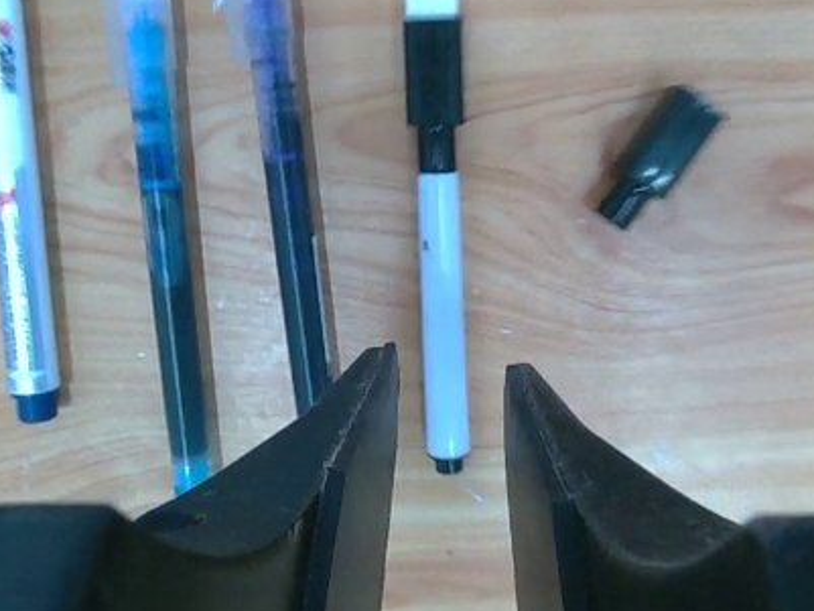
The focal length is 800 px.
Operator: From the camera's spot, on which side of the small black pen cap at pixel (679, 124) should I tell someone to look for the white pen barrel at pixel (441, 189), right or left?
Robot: Left.
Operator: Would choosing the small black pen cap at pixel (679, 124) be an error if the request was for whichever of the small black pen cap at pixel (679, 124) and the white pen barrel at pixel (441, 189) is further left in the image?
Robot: Yes.
